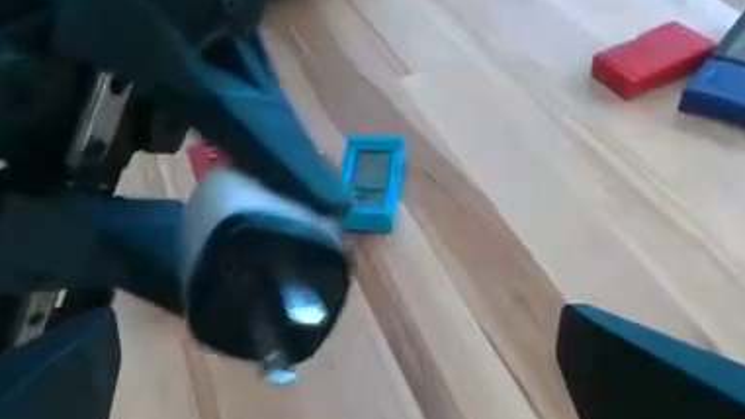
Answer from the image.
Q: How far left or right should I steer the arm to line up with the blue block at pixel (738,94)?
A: right: 24 centimetres
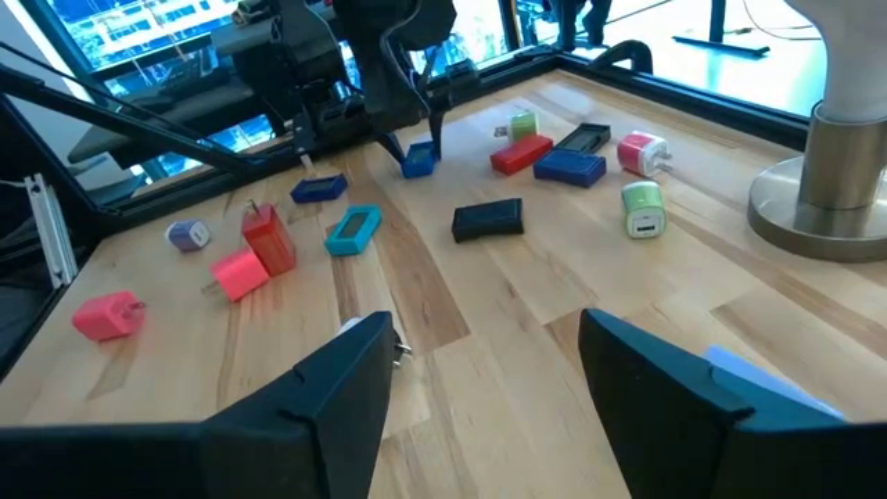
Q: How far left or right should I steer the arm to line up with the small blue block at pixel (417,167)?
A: left: 5 centimetres
